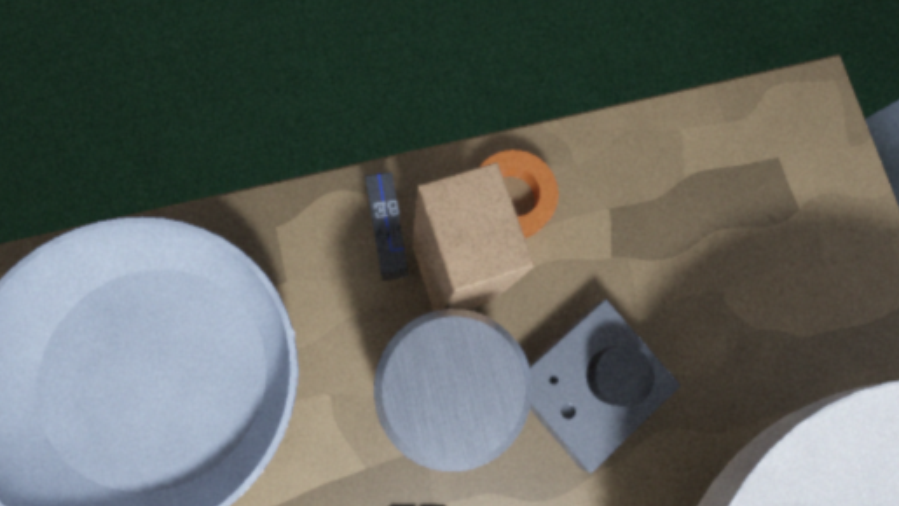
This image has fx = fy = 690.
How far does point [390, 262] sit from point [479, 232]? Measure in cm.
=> 11.9 cm
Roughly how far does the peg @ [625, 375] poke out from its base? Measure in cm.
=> 2.2 cm
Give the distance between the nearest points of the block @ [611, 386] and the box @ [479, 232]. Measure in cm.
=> 4.4 cm
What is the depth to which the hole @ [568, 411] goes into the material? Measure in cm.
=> 0.8 cm
